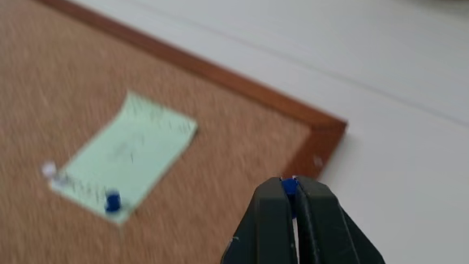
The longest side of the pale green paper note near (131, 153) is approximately 0.08m.
